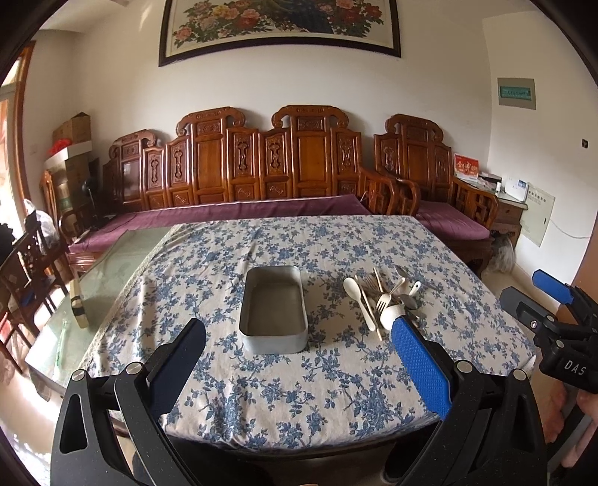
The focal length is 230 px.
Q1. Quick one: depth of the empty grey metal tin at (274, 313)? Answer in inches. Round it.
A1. 19

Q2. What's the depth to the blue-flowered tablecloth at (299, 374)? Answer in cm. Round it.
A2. 35

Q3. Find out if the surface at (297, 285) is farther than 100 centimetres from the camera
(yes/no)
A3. no

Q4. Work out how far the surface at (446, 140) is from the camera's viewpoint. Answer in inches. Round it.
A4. 56

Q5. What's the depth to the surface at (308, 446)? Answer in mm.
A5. 249

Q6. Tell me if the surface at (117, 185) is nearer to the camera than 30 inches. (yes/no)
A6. no

